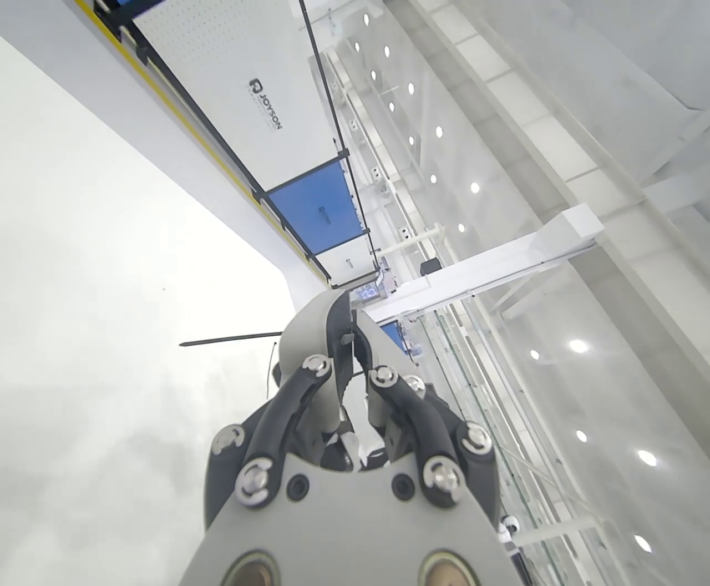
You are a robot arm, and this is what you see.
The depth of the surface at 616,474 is 2.99 m.
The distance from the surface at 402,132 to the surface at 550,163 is 2.79 m.
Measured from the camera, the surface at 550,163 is 2.77 m away.
